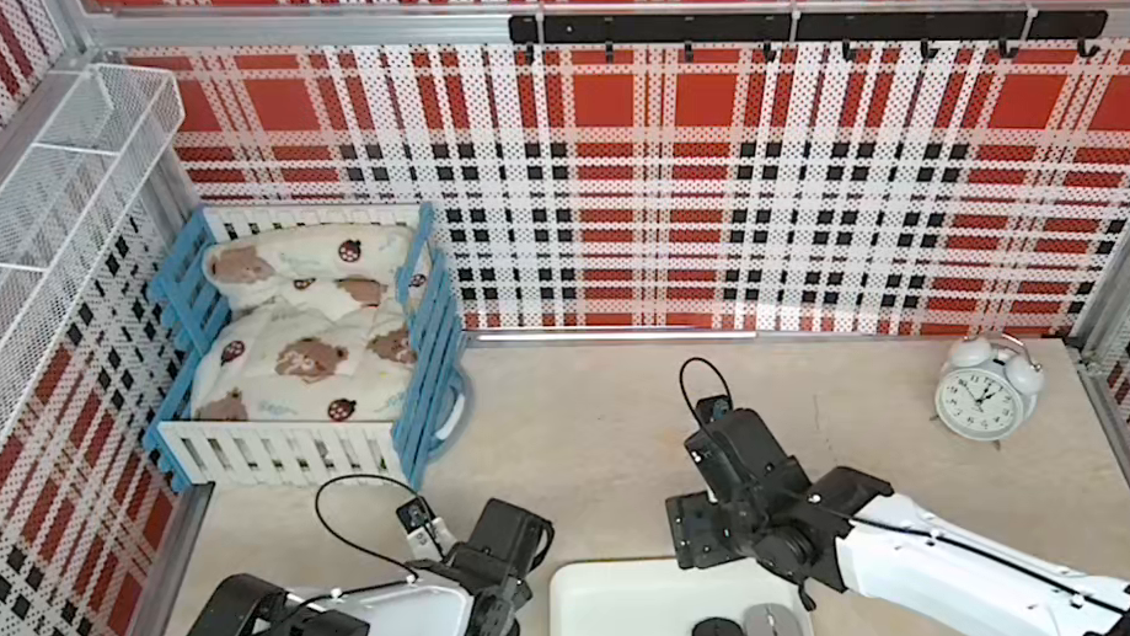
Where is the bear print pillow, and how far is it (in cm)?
(360, 266), 109.5 cm
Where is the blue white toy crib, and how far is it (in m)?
(293, 343), 1.091 m
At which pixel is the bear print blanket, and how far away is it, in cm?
(261, 361), 108.8 cm
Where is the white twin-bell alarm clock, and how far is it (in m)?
(987, 391), 1.065 m
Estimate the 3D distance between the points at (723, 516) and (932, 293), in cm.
62.5
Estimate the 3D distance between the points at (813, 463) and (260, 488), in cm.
67.1
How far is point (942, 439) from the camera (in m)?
1.118
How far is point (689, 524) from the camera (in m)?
0.802
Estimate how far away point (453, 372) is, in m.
1.192
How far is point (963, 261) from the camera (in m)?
1.198
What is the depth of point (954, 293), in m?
1.233
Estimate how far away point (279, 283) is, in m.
1.154
